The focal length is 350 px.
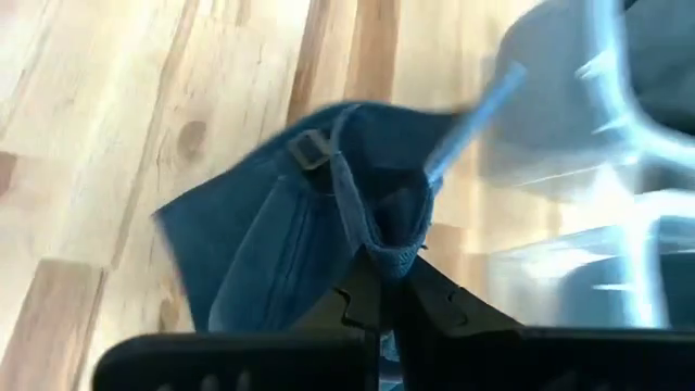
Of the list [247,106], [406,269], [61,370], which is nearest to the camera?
[406,269]

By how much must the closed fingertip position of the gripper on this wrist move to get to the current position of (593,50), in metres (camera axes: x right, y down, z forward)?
(0.130, -0.104, 0.095)

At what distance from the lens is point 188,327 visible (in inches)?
9.29

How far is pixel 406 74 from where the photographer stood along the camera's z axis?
0.335 m

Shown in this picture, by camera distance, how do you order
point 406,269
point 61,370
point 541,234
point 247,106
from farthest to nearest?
point 541,234, point 247,106, point 61,370, point 406,269

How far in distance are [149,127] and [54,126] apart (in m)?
0.059

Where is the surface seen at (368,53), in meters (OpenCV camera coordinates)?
(0.013, -0.133, 0.328)

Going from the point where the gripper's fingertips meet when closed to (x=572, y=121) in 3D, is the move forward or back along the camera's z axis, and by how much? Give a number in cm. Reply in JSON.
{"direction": "forward", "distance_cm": 11.4}

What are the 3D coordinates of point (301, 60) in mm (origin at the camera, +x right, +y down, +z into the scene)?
(-47, -119, 307)

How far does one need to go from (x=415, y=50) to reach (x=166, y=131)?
237 millimetres

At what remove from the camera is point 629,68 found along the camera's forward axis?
0.301m

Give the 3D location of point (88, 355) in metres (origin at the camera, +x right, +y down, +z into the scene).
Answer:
(-0.167, 0.101, 0.218)

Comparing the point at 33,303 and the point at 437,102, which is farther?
the point at 437,102

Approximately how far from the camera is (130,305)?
0.755 ft

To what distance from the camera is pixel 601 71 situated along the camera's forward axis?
0.641ft

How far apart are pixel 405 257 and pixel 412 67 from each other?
11.38 inches

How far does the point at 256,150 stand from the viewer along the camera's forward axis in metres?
0.249

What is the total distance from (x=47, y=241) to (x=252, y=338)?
27.0 cm

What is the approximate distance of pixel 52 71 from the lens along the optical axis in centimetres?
24.9

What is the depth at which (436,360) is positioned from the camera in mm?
60

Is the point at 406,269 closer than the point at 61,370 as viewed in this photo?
Yes

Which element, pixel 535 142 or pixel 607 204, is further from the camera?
pixel 607 204

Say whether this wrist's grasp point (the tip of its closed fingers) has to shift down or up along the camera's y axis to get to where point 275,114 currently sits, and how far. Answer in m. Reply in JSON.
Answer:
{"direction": "up", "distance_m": 0.085}

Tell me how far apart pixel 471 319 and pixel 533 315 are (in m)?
0.301

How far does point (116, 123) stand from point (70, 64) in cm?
5.5

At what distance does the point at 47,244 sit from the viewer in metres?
0.225

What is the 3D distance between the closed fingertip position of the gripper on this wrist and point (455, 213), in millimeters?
221
